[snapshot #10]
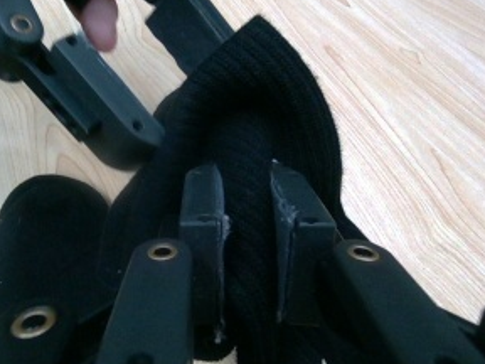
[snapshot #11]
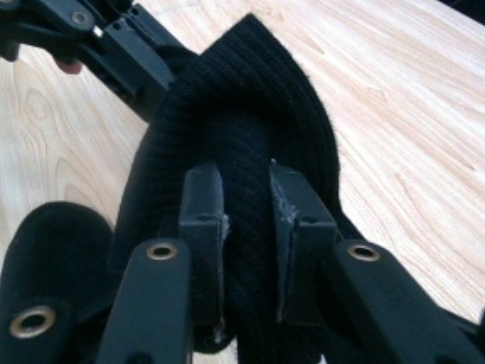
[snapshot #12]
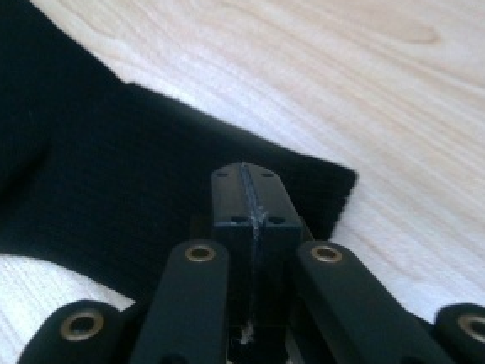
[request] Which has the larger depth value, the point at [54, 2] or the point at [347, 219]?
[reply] The point at [54, 2]
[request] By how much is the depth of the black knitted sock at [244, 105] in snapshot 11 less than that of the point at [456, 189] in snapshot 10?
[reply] 163 millimeters
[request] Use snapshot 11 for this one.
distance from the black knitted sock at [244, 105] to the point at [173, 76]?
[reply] Around 55 millimeters
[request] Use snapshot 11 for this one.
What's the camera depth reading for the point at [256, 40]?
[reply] Around 83 millimeters
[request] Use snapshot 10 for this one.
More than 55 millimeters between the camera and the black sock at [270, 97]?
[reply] Yes
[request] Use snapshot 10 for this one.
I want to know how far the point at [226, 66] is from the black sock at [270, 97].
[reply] Around 12 millimeters
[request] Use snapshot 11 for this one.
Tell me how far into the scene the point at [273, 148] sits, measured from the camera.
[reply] Around 88 millimeters
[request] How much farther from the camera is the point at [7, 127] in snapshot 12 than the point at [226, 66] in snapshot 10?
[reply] 46 millimeters
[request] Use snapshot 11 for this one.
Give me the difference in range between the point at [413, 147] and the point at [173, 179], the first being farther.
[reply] Around 226 millimeters
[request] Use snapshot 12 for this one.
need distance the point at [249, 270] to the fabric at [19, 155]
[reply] Around 94 millimeters
